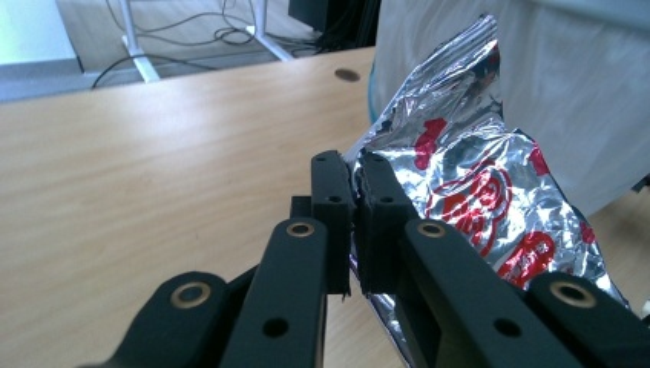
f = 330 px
[INFO] more distant: the surface at [638, 123] or the surface at [114, 197]: surface at [114, 197]
[INFO] the surface at [600, 135] depth (millimeters): 235
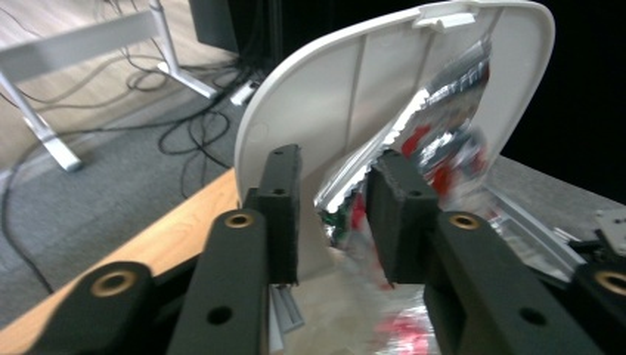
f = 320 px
[INFO] more distant: the surface at [312, 159] or the surface at [120, 187]: surface at [120, 187]
[INFO] the surface at [281, 27] depth (millimeters): 1379
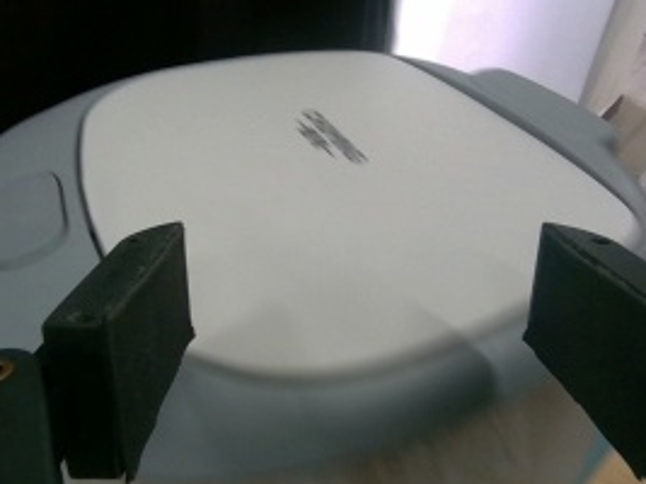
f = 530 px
[INFO] more distant: the surface at [473, 267] or the surface at [180, 415]: surface at [473, 267]
[INFO] the surface at [601, 354] depth (millimeters): 80
